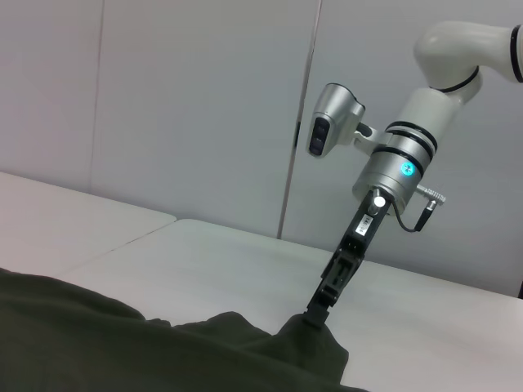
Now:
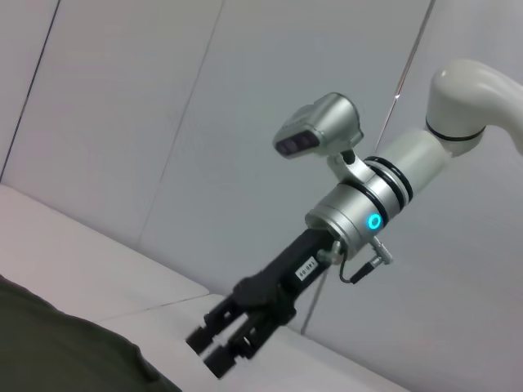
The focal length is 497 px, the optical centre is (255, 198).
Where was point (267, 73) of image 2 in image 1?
out of view
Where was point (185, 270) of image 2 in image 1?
[147, 202]
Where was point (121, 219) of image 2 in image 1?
[65, 164]
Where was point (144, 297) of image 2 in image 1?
[107, 239]
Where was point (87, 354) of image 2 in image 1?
[54, 311]
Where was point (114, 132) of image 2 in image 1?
[30, 71]
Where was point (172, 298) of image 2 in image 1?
[138, 233]
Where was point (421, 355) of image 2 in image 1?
[398, 230]
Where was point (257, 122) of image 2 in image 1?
[184, 25]
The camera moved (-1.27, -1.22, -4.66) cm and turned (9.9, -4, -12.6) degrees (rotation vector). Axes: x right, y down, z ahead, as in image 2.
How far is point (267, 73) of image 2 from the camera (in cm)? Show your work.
In image 1: out of view, so can't triangulate
Depth by eye ≈ 90.4 cm
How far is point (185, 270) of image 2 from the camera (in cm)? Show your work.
In image 1: (147, 202)
Lens distortion: small
Corrected for the turn = (147, 202) rotated by (-9.9, 4, 12.6) degrees = (174, 268)
Parallax in x = 174 − 185 = -11 px
Pixels from centre = 174 − 255 = -81 px
Depth = (focal length × move right − pixels from centre × move ahead) / parallax = (497 × (-1.27) − (-81) × (-4.66)) / (-11) = (-631.19 − 377.46) / (-11) = -1008.65 / (-11) = 91.7 cm
